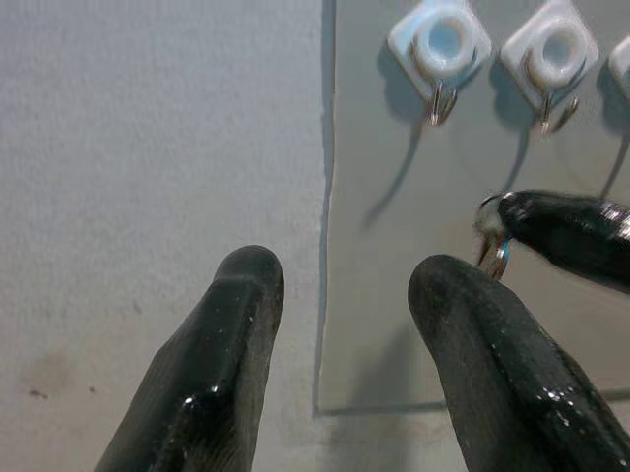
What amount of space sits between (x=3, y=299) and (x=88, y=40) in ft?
0.421

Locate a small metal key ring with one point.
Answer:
(496, 260)

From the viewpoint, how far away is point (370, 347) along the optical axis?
0.230 m

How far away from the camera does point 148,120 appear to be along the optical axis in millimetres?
185

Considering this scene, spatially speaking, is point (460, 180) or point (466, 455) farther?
point (460, 180)

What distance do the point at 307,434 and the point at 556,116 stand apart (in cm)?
22.8

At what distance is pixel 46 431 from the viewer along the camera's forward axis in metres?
0.210

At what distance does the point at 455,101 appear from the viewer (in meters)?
0.204

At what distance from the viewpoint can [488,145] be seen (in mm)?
212

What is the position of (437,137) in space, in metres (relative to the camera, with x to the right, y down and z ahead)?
(0.062, -0.051, 0.207)

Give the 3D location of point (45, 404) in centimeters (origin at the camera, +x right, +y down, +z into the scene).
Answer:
(-14.2, 8.8, 20.7)

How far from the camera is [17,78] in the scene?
172 mm

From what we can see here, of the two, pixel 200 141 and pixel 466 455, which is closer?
pixel 466 455

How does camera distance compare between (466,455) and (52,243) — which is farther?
(52,243)

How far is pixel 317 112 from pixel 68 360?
0.179m

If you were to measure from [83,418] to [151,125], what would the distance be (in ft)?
0.520

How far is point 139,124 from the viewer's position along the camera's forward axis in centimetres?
18.5

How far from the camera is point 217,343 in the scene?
2.48 inches
